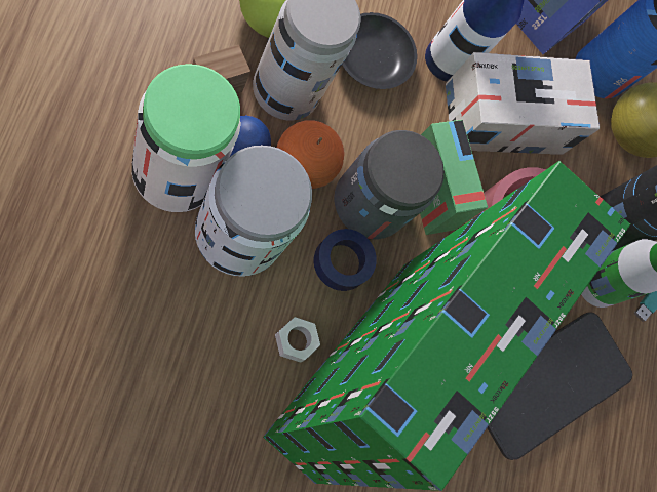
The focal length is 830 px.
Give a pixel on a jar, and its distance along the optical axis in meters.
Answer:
(253, 210), 0.604 meters

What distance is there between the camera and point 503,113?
2.447 feet

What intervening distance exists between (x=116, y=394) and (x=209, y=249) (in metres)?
0.14

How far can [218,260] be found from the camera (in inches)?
26.82

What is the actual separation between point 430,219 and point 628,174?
23.3 centimetres

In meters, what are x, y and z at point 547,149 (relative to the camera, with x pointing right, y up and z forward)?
(0.212, 0.094, 0.813)

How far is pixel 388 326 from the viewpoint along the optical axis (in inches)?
22.53

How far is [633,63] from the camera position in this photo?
2.582 feet

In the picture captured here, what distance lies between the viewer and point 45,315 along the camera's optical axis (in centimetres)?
66.2

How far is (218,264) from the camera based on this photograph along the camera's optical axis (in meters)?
0.69

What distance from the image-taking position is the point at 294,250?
2.401 feet

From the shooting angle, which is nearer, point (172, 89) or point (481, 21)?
point (172, 89)

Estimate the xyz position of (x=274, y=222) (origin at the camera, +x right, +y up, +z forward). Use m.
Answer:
(-0.039, 0.017, 0.606)

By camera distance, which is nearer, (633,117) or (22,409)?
(22,409)

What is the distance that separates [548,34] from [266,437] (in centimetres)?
48.0

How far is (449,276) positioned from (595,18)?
49.0 centimetres

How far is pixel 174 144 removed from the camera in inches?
22.86

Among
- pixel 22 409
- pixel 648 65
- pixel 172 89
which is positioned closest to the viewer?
pixel 172 89

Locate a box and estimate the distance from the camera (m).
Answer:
[523,103], 0.754 m
